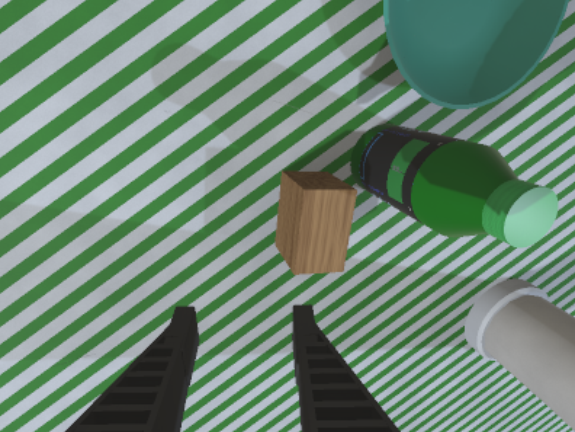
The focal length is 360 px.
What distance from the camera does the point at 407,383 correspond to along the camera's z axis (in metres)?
0.393

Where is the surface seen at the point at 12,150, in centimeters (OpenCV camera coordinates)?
(-16.4, -3.9, 21.0)

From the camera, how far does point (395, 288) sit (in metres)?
0.340

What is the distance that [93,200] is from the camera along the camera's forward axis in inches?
9.19

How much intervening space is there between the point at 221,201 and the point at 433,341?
0.886 feet

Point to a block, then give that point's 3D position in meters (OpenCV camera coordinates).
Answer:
(314, 221), at (0.017, 0.004, 0.234)

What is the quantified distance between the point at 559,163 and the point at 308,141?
24.8 cm

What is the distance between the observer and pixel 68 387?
275 millimetres

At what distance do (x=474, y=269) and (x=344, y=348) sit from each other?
0.147 m

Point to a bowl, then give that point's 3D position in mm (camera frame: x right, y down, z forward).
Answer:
(474, 13), at (131, -142, 264)

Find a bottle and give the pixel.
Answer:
(452,185)

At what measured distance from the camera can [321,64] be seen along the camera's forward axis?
0.814 feet

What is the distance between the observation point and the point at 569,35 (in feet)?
0.983

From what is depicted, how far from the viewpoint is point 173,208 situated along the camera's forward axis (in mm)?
251

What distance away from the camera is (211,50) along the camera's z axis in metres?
0.224

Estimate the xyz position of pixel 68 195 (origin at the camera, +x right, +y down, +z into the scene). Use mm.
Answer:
(-140, -13, 228)

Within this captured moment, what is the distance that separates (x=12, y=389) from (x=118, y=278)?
118mm
